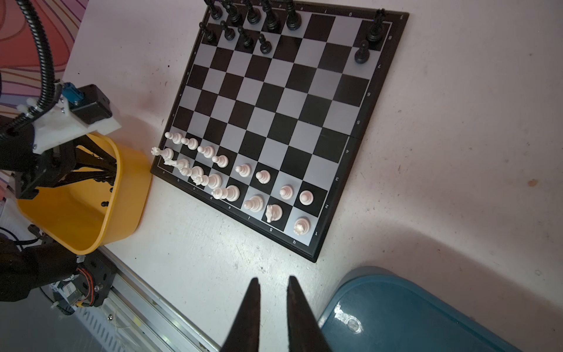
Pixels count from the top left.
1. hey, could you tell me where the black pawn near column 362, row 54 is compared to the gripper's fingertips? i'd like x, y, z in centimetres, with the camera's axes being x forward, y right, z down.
(12.9, 10.5, -17.8)
